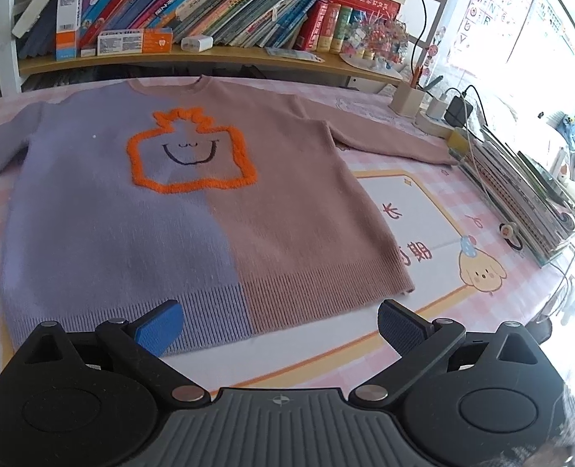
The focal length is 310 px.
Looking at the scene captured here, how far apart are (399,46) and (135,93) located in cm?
63.3

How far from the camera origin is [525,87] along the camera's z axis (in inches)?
50.92

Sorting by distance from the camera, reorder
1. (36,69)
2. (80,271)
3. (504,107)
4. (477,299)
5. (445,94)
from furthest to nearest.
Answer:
(504,107), (445,94), (36,69), (477,299), (80,271)

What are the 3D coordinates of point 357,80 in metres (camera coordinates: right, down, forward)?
(0.240, -0.513, 0.945)

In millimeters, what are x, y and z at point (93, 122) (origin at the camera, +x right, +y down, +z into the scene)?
(-244, -140, 322)

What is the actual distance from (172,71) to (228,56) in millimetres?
206

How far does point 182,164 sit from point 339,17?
2.045 ft

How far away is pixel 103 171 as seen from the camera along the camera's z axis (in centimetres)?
27.4

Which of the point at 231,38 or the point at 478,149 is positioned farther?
the point at 231,38

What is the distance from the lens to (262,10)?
20.78 inches

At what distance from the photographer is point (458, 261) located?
333 millimetres

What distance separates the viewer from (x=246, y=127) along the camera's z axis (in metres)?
0.39

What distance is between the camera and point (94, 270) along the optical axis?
0.20m

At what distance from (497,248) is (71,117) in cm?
61.4

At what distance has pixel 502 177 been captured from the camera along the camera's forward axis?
0.45 meters

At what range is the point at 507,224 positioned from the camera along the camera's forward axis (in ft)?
1.34

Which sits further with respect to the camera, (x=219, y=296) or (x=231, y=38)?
(x=231, y=38)

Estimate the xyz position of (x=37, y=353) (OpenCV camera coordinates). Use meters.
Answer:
(-0.070, 0.034, 0.062)

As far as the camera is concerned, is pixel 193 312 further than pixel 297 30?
No

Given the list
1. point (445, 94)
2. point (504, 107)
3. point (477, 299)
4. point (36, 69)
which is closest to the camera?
point (477, 299)

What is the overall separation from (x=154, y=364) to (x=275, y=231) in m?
0.22

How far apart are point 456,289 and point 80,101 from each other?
21.49 inches

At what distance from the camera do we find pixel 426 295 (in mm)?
285
